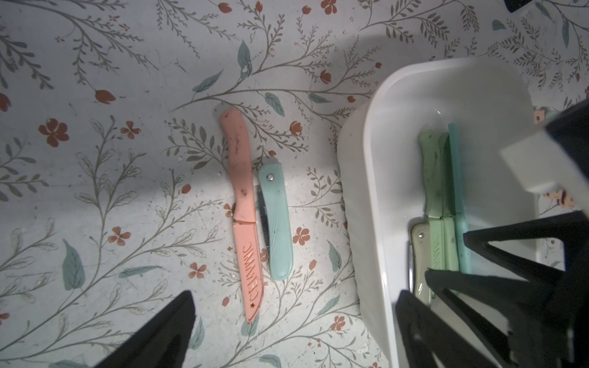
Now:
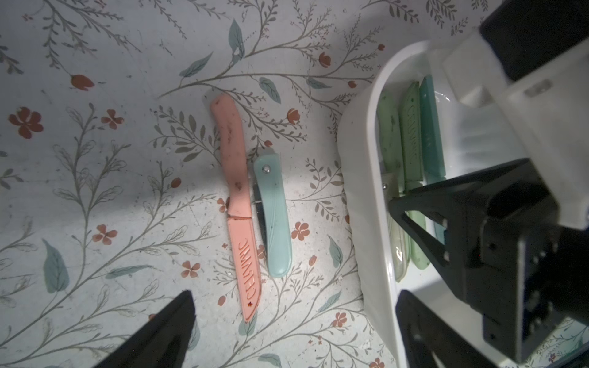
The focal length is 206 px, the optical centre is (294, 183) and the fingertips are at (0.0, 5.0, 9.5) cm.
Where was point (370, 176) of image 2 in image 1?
[367, 185]
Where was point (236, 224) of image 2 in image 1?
[241, 228]
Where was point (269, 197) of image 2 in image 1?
[272, 203]
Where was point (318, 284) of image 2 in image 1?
[317, 287]
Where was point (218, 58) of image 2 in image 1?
[228, 75]
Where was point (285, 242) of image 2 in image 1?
[287, 246]
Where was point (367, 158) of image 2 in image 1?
[364, 167]
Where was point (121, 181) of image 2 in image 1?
[136, 186]
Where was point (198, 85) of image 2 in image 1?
[209, 99]
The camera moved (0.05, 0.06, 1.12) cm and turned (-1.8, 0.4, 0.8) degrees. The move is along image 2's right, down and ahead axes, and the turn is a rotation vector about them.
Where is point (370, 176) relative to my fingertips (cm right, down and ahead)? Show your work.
In image 1: (367, 185)
Lens distortion: small
Corrected for the turn = (367, 185) rotated by (1.8, -0.4, -0.8) degrees = (365, 178)
Disparity in x = 365 - 370 = -5 px, too small to triangulate
Depth by eye ≈ 12.5 cm
Right of the camera = (x - centre x) * depth / focal length = (370 - 294) * 12.5 / 206 = 4.6 cm
Down from the camera = (y - centre y) * depth / focal length = (176 - 183) * 12.5 / 206 = -0.4 cm
Offset = (right, down, depth) - fingertips = (4.6, -0.4, 12.5) - (0.0, 5.0, 9.5) = (4.6, -5.4, 3.0) cm
Is that point where the fingertips would close? no
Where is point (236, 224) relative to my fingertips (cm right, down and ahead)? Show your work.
In image 1: (241, 228)
Lens distortion: small
Corrected for the turn = (241, 228) rotated by (1.8, -0.4, -0.8) degrees = (240, 222)
Disparity in x = 240 - 236 = 4 px, too small to triangulate
Depth by eye ≈ 16.1 cm
Right of the camera ≈ -4.5 cm
Down from the camera ≈ 2.9 cm
Offset = (right, down, depth) - fingertips = (-4.5, 2.9, 16.1) - (0.0, 5.0, 9.5) = (-4.5, -2.1, 6.6) cm
Is that point where the fingertips would close? no
